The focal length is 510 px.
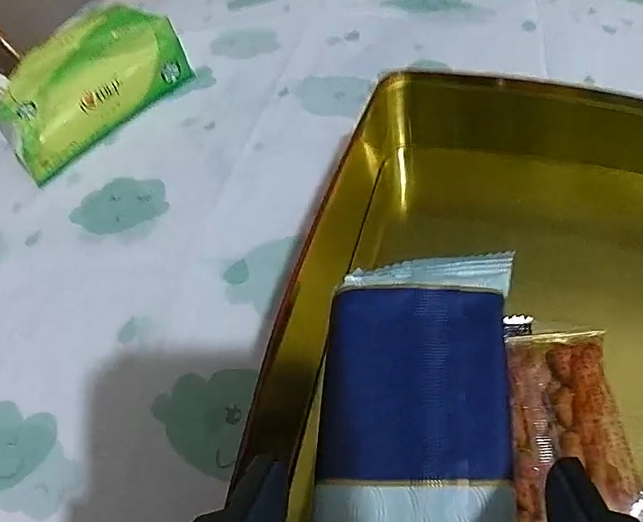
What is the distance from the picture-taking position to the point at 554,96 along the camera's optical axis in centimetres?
20.2

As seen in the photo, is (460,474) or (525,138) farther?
(525,138)

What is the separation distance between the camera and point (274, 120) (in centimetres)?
29.7

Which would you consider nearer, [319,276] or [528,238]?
[319,276]

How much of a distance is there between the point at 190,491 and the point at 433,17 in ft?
1.14

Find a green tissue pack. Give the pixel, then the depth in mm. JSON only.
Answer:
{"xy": [95, 91], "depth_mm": 307}

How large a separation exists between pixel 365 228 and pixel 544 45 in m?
0.21

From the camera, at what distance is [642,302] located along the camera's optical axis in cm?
18.2

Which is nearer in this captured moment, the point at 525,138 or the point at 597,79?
the point at 525,138

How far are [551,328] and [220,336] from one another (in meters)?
0.14

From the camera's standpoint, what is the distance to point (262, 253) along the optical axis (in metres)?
0.23

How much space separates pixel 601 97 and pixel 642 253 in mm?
73

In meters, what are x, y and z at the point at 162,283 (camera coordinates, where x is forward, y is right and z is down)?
(0.238, -0.076, 0.009)

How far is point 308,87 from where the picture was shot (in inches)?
12.32

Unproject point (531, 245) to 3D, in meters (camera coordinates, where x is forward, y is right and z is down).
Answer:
(0.209, 0.090, -0.008)

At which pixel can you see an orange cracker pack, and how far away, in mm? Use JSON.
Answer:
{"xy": [563, 410], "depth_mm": 142}

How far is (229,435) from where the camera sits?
0.18 meters

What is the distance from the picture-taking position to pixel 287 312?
154 millimetres

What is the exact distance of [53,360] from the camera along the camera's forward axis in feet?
0.74
